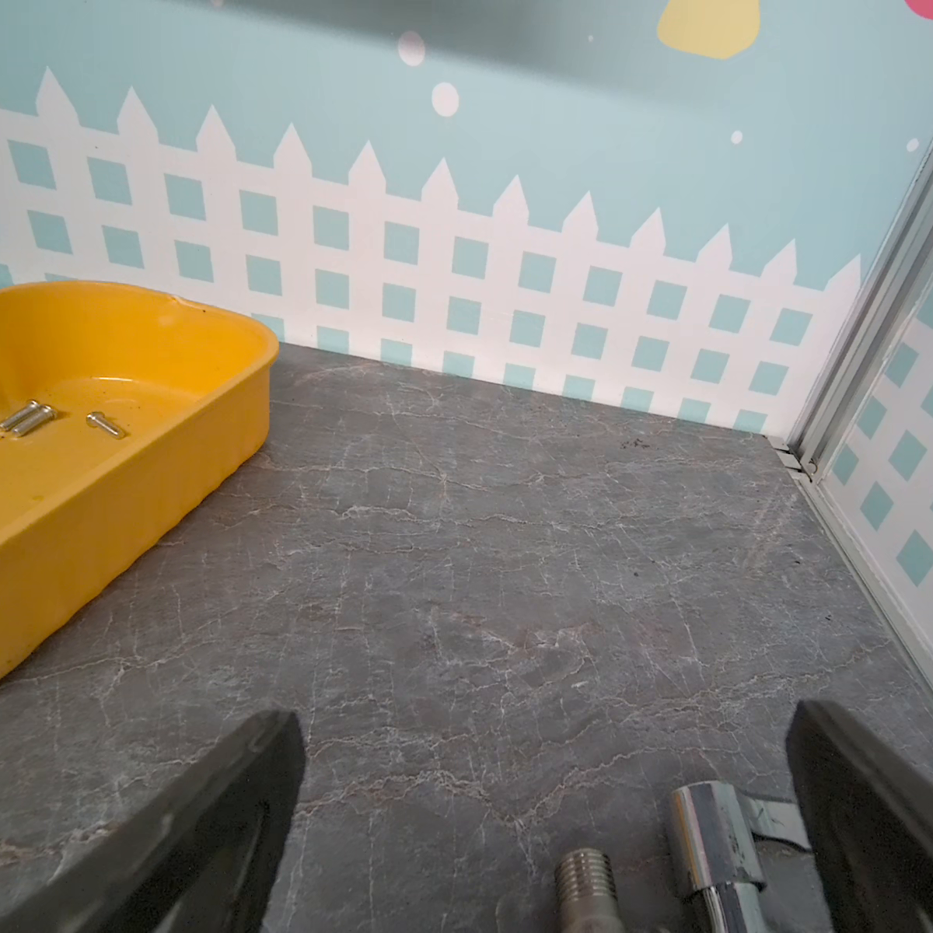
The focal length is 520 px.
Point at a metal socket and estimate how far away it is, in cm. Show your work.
Position in the image: (584, 872)
Edge pixels: (557, 894), (615, 889)
Size in the image = sqrt((615 - 557)^2 + (894 - 889)^2) = 58 px
Real size: about 1.9 cm
Distance from the camera = focal length * real size / size in the image = 520 * 1.9 / 58 = 17.0 cm
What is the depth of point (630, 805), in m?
0.211
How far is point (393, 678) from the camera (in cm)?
23.5
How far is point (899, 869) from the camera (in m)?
0.069
